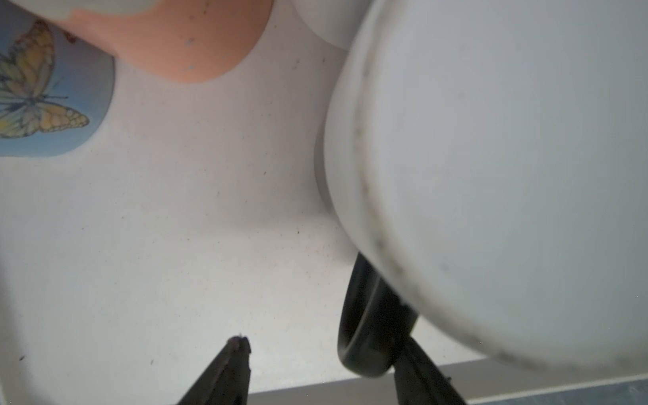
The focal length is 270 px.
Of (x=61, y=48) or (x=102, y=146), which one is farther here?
(x=102, y=146)

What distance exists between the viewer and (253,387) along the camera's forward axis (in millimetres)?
152

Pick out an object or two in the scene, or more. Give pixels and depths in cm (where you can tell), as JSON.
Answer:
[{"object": "orange mug", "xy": [179, 30], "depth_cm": 9.1}, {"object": "black handle", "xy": [361, 323], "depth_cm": 8.5}, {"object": "beige tray", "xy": [155, 250], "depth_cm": 14.4}, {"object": "white mug", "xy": [527, 167]}, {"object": "butterfly mug", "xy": [10, 97], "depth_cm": 9.5}]

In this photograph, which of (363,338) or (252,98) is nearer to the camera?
(363,338)

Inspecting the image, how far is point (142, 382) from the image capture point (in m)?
0.153

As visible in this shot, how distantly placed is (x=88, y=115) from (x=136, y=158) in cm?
2.6

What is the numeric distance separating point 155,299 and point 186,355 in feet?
0.112

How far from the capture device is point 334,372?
150mm

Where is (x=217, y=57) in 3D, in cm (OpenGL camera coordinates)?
(-4.8, 6.1, -11.7)

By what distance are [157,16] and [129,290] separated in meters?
0.132

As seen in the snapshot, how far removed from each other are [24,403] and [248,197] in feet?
0.546

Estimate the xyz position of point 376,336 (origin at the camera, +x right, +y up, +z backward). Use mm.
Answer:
(16, -38, -83)

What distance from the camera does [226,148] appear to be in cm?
13.7

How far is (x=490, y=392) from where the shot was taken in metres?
0.137

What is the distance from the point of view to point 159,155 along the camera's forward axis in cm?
13.8

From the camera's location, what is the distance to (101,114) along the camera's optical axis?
0.133 meters

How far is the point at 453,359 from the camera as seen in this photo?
14.7 cm

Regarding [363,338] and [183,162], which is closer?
[363,338]
